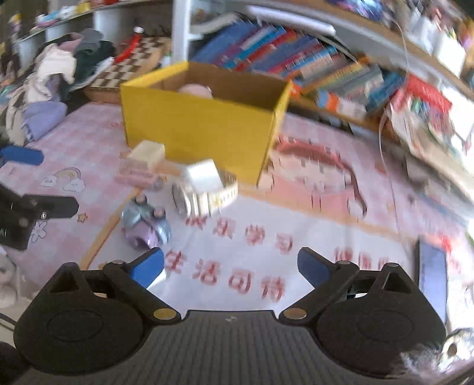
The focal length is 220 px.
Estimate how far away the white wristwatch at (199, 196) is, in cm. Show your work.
Physical size ≈ 7.7 cm
Opposite edges: (174, 203), (237, 188)
Size in pixels = √((237 − 174)² + (203 − 188)²) = 65 px
Distance from the camera = focal length × physical size / size in pixels = 220 × 7.7 / 65 = 26.1 cm
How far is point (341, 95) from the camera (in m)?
0.532
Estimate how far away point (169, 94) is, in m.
0.261
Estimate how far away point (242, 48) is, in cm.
53.2
